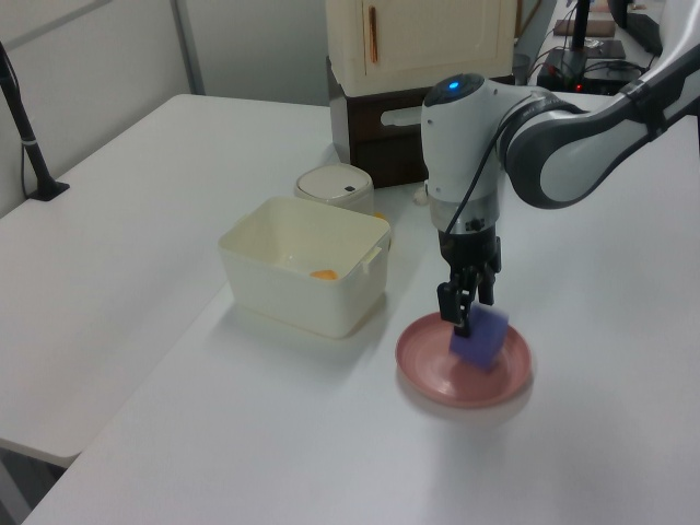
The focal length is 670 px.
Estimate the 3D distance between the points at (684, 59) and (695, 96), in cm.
4.2
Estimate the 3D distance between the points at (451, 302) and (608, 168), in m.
0.260
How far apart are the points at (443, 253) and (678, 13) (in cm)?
37.6
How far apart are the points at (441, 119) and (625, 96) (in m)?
0.191
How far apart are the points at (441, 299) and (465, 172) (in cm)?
18.1
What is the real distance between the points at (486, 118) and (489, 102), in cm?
1.8
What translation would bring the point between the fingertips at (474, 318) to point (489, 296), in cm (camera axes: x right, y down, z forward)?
2.4, -3.1, 0.8
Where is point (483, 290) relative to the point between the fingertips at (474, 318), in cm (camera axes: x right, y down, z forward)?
1.6, -4.1, 0.7
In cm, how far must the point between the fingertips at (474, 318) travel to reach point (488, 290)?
4.6
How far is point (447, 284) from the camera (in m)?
0.867
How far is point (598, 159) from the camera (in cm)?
69.2
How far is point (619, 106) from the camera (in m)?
0.683
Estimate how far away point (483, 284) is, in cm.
95.9
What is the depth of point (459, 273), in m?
0.870
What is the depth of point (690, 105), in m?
0.696
